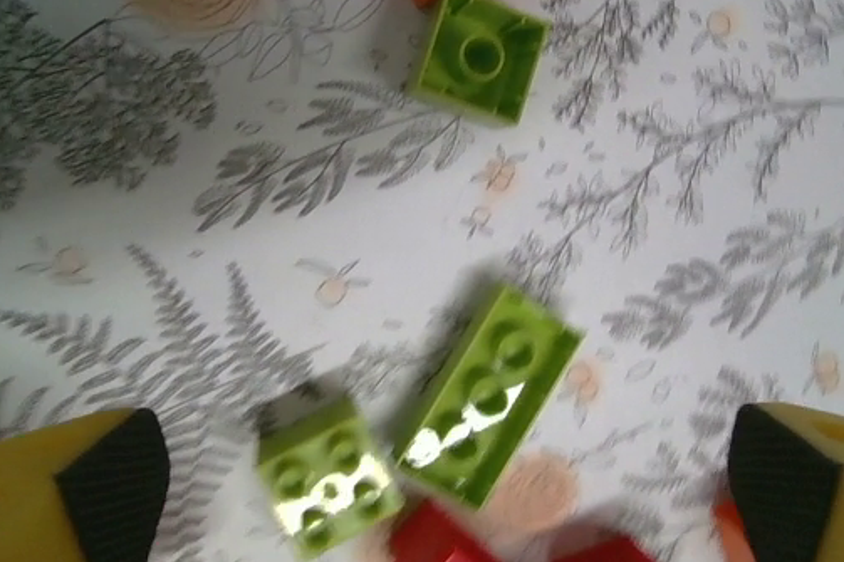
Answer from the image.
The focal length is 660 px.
In the image, the sideways direction away from the small lime green brick at (329, 473) for the gripper is right.
the on-screen vertical direction for getting the lime green square brick at (479, 54) to the small lime green brick at (329, 473) is down
Left/right direction to push the lime green square brick at (479, 54) to the small lime green brick at (329, 473): left.
Measured against the glossy long lime green brick at (489, 396), the small lime green brick at (329, 473) falls to the left in the image.
The vertical direction in the picture that takes the lime green square brick at (479, 54) to the glossy long lime green brick at (489, 396) is down.
